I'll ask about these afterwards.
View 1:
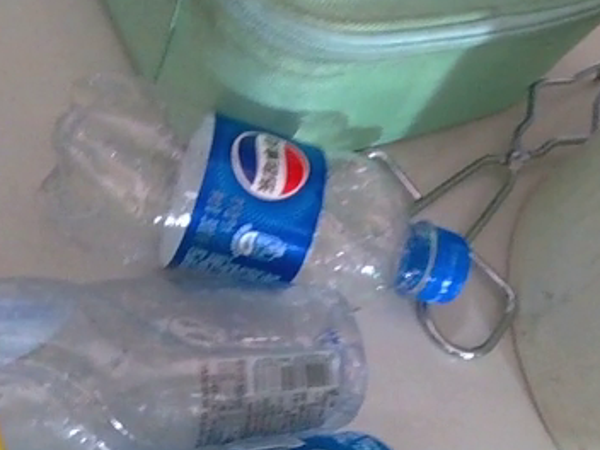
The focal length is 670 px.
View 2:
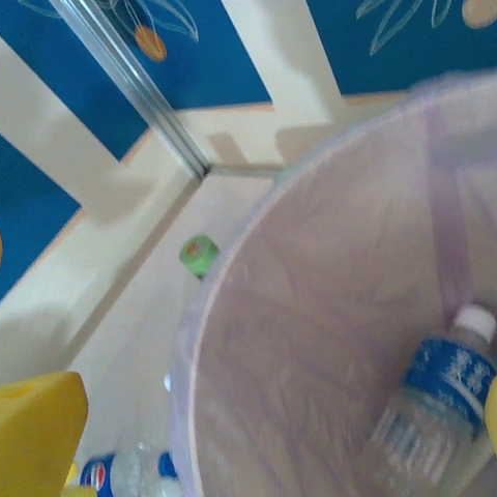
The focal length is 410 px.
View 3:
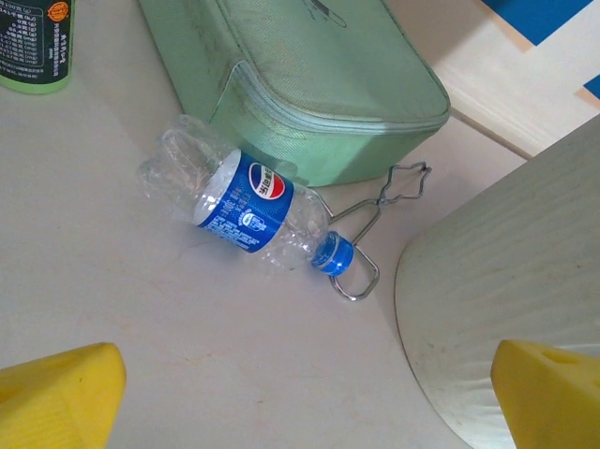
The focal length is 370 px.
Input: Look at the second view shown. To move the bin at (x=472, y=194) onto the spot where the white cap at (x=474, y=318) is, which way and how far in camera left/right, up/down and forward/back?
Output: 3.8 centimeters to the right, 8.4 centimeters down and 7.7 centimeters forward
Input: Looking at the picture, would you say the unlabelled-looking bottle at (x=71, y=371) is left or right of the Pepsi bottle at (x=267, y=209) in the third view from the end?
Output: left
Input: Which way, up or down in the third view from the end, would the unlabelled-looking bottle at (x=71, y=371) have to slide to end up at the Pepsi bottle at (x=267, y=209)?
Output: up
